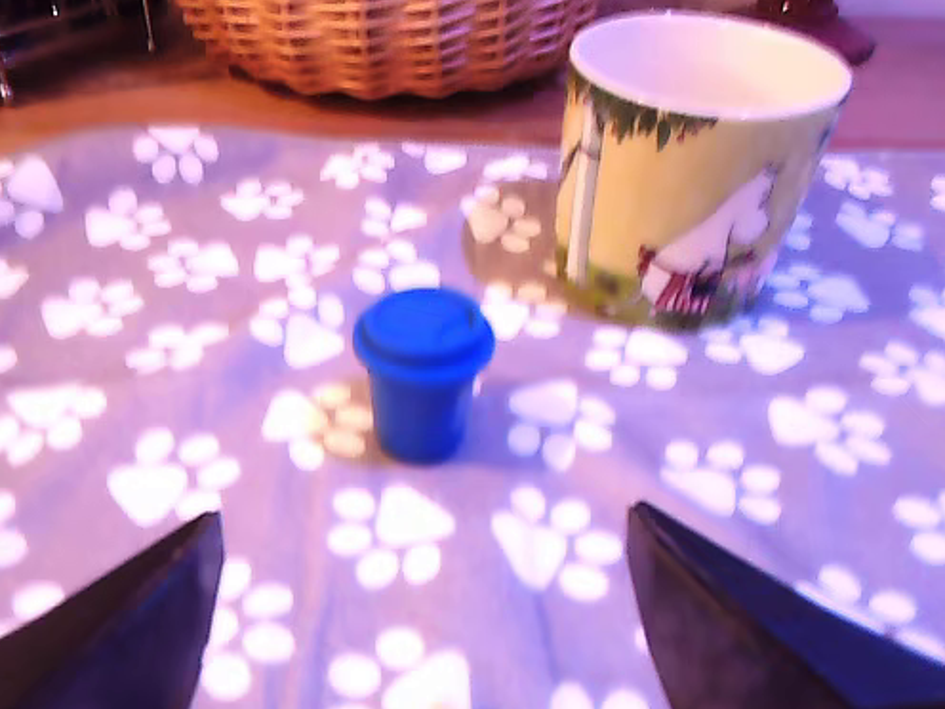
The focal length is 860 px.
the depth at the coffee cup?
24.1 cm
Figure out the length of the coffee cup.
10.7 cm
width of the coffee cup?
7.1 cm
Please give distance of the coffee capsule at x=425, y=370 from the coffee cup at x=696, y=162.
10.1 cm
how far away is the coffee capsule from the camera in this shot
20.8 cm
